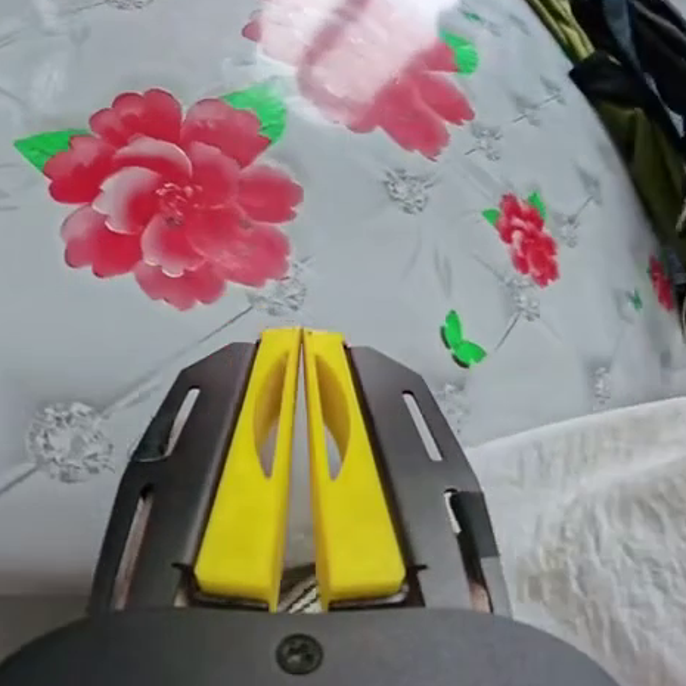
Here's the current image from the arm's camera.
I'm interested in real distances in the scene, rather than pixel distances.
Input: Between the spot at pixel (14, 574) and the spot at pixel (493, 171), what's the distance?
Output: 0.546 m
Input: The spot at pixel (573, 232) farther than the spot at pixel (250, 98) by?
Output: 0.181 m
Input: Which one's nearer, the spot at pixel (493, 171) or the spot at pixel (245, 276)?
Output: the spot at pixel (245, 276)
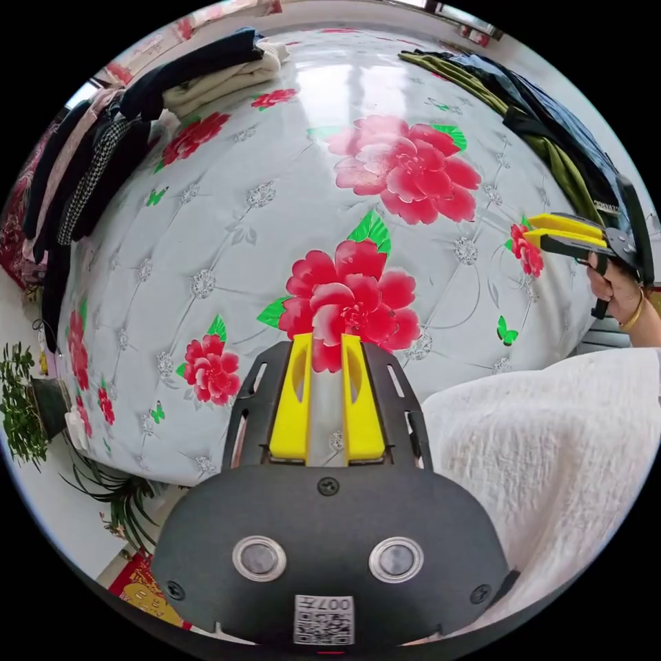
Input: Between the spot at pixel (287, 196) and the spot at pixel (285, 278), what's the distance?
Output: 0.131 m
